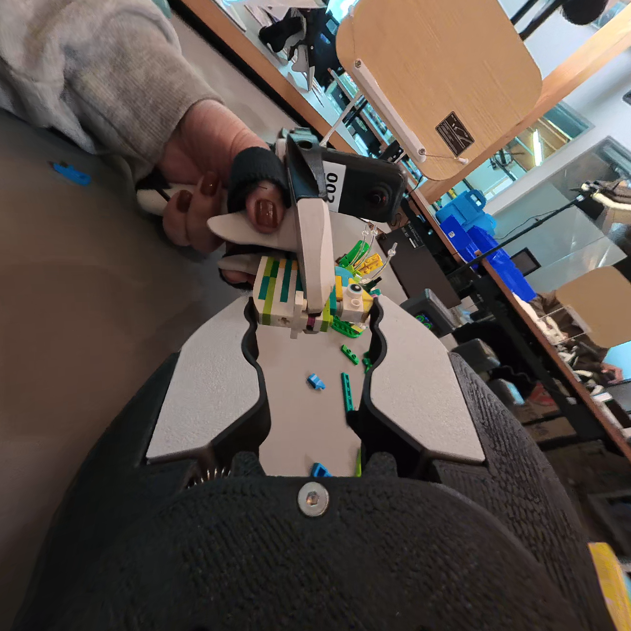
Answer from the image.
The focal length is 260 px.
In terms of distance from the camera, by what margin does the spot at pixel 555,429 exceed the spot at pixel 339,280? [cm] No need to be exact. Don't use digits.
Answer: Two hundred seventy-five centimetres.
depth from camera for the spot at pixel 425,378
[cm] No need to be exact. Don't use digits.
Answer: Eight centimetres.
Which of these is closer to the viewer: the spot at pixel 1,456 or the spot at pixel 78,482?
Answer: The spot at pixel 78,482.
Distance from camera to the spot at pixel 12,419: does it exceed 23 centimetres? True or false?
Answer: False.
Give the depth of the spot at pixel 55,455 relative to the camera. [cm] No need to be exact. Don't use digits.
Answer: Ten centimetres.
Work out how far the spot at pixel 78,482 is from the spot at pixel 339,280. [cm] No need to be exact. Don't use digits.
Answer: Eleven centimetres.
